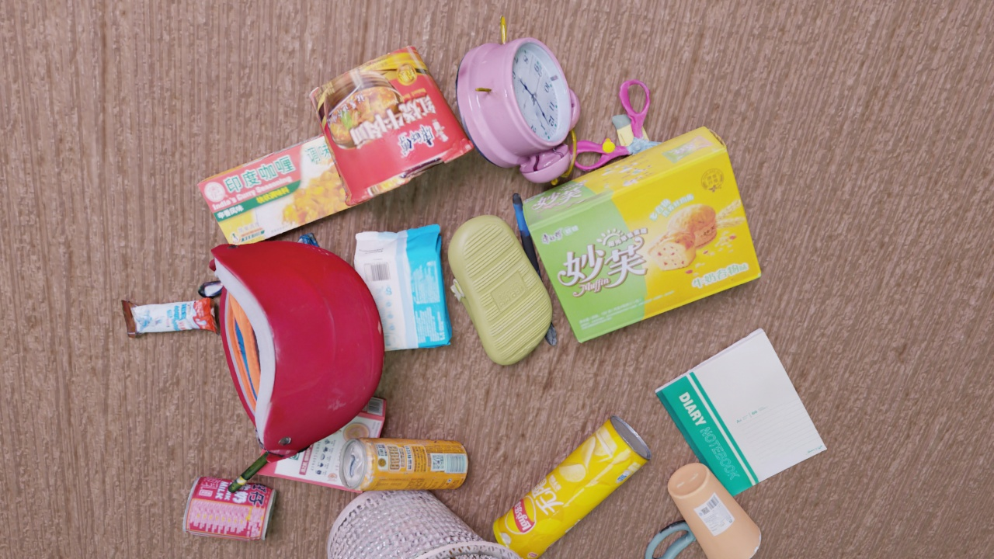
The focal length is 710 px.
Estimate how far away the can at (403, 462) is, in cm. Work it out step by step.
Edge pixels: (340, 464), (468, 464)
Physical size across the view: about 14.8 cm
Size in pixels = 468 - 340 = 128 px
Depth = focal length * physical size / size in pixels = 710 * 14.8 / 128 = 82.1 cm
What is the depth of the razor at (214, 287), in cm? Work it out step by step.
Edge pixels: (199, 295), (315, 238)
Physical size across the view: about 14.0 cm
Size in pixels = sqrt((315 - 199)^2 + (295 - 238)^2) = 129 px
Depth = focal length * physical size / size in pixels = 710 * 14.0 / 129 = 77.1 cm
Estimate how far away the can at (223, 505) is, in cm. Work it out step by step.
Edge pixels: (187, 503), (271, 514)
Physical size across the view: about 10.2 cm
Size in pixels = sqrt((271 - 187)^2 + (514 - 503)^2) = 85 px
Depth = focal length * physical size / size in pixels = 710 * 10.2 / 85 = 85.2 cm
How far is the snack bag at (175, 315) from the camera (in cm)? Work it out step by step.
Edge pixels: (125, 319), (215, 315)
Physical size across the view: about 9.8 cm
Size in pixels = sqrt((215 - 125)^2 + (319 - 315)^2) = 90 px
Depth = focal length * physical size / size in pixels = 710 * 9.8 / 90 = 77.3 cm
